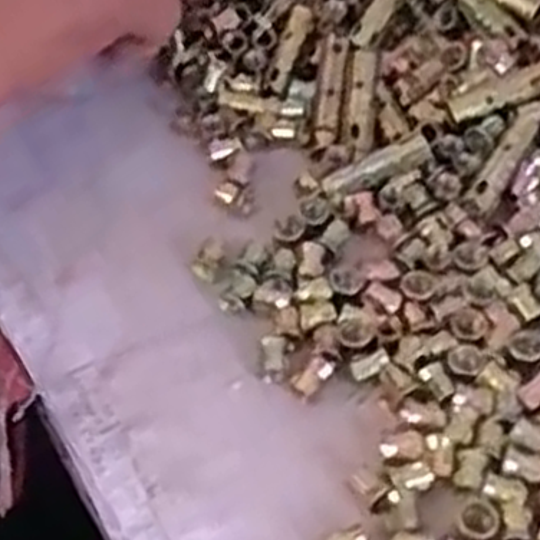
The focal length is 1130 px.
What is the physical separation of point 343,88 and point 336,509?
0.562ft

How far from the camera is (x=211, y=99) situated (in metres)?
0.445

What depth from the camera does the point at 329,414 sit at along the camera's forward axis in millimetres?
368

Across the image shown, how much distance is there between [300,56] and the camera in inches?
17.95

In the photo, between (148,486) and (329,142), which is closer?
(148,486)

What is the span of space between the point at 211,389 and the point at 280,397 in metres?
0.023

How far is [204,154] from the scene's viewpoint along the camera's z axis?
432 millimetres

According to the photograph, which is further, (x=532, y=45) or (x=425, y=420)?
(x=532, y=45)

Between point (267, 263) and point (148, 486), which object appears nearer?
point (148, 486)

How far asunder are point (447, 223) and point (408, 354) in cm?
5.7

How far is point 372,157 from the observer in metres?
0.418

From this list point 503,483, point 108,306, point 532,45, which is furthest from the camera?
point 532,45

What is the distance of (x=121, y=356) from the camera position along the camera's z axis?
377 mm

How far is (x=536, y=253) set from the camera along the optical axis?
1.315 ft

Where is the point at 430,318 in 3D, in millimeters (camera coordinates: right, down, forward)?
(54, 16, 382)

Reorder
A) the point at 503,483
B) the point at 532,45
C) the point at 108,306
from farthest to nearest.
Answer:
the point at 532,45, the point at 108,306, the point at 503,483

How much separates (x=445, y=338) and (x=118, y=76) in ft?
0.599

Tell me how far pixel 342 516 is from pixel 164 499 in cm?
5.4

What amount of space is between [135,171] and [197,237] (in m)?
0.046

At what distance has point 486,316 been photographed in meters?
0.382

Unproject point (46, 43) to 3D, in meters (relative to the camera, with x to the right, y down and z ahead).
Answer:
(-0.079, -0.080, 0.394)

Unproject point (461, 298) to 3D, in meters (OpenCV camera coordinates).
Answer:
(0.065, 0.009, 0.387)

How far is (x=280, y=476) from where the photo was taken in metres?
0.352
